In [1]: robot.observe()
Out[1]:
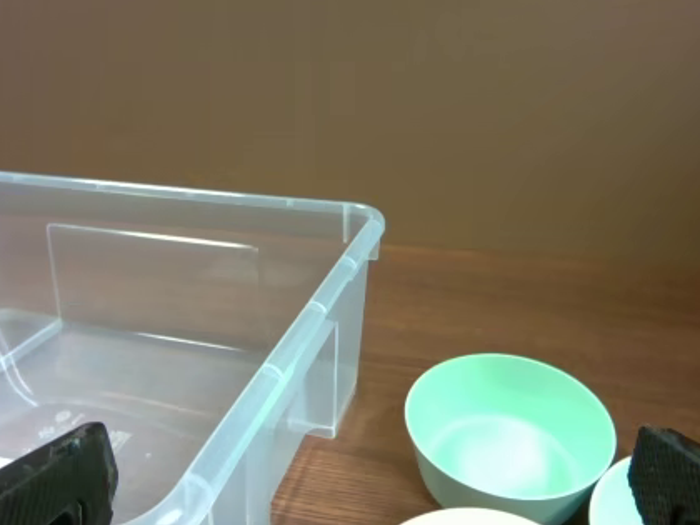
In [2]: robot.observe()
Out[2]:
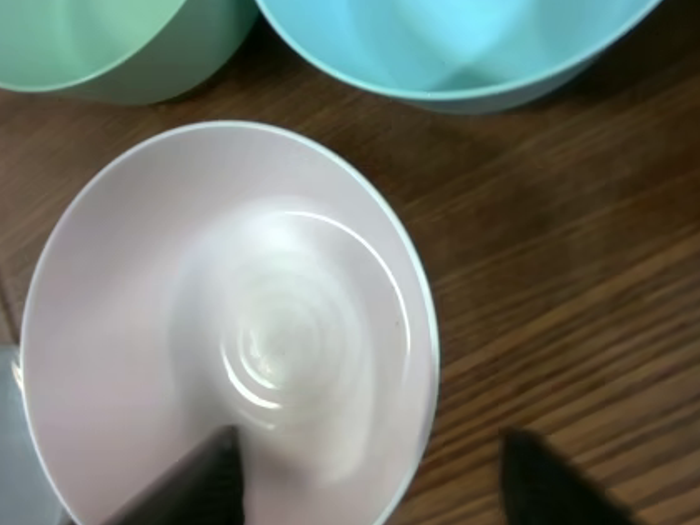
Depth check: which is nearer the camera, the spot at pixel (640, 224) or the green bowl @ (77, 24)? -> the spot at pixel (640, 224)
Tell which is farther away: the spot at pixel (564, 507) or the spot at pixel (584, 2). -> the spot at pixel (584, 2)
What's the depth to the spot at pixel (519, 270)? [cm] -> 16 cm
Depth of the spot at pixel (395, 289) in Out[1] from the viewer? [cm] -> 54 cm
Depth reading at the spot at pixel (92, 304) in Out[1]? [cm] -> 48 cm
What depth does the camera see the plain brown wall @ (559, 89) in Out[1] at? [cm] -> 53 cm
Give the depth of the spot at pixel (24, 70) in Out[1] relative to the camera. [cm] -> 64 cm
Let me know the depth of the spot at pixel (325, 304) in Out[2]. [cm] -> 17 cm
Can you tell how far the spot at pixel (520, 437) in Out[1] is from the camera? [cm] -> 35 cm
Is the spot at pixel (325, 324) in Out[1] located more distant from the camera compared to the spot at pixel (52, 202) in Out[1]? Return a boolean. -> false
